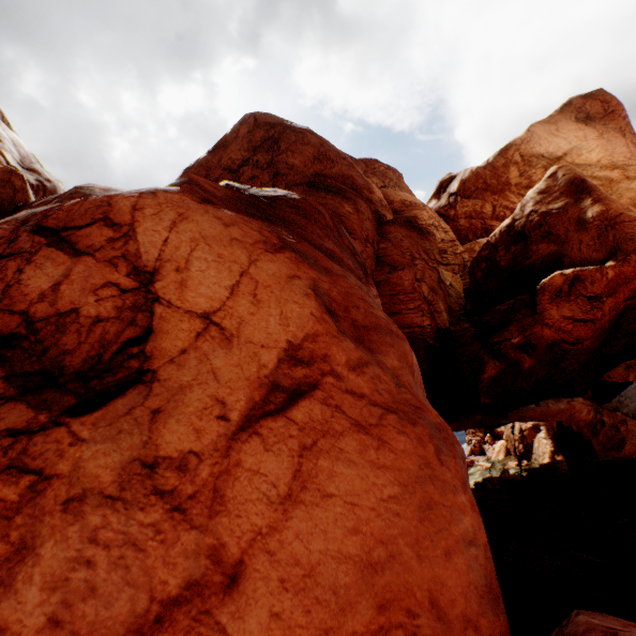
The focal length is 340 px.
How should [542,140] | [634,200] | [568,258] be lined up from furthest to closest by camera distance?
[542,140], [634,200], [568,258]

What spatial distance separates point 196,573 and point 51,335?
17.6ft

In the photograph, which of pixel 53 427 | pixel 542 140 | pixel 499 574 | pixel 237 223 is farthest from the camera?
pixel 542 140

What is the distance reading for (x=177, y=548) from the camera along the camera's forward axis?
4.91m

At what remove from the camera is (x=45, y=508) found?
15.8ft

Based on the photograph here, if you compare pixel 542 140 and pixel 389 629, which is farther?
pixel 542 140

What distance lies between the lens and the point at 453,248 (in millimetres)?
28690

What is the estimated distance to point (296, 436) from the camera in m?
6.58

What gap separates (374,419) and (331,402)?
1.13m

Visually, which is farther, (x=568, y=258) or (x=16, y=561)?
(x=568, y=258)

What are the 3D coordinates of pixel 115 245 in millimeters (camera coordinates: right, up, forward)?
(-4718, 1696, 8058)

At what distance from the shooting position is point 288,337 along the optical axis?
25.9ft

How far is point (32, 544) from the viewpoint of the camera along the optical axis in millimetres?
4525

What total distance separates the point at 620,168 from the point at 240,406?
123ft

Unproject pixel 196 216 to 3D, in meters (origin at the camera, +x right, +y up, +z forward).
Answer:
(-3.18, 2.67, 8.99)

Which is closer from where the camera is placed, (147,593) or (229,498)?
(147,593)

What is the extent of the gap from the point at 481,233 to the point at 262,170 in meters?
23.4

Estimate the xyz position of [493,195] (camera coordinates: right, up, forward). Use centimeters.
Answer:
(1741, 1221, 3325)

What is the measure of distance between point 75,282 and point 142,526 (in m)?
5.37

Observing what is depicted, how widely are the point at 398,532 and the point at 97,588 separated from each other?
15.5ft

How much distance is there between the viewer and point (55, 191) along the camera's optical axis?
1581cm

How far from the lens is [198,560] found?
4948mm

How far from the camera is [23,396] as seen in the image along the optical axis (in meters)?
6.33
